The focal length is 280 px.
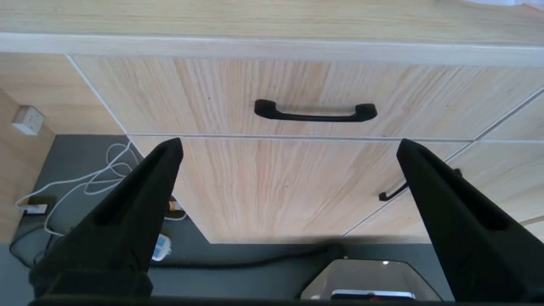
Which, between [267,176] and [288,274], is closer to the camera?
[267,176]

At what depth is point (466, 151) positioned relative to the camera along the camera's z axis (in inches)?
15.19

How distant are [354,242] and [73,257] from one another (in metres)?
1.024

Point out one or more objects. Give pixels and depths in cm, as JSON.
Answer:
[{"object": "drawer handle", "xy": [315, 117], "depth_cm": 28.4}]

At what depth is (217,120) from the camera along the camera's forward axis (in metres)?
0.311

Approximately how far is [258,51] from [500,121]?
0.288m

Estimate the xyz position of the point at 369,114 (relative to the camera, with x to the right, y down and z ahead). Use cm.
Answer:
(10.0, -4.4, 29.0)

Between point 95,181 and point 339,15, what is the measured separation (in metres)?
1.084

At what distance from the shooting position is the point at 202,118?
0.307m

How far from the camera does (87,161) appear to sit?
1060mm

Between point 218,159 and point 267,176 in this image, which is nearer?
point 218,159

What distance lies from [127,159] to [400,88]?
1.047 metres

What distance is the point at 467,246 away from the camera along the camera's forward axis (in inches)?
3.27

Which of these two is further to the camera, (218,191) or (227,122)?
(218,191)

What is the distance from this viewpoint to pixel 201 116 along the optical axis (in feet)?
0.991

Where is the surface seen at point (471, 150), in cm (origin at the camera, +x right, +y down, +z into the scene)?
(27.1, -0.9, 38.3)

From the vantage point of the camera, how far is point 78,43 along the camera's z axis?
0.711 feet

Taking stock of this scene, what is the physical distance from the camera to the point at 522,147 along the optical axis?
14.91 inches
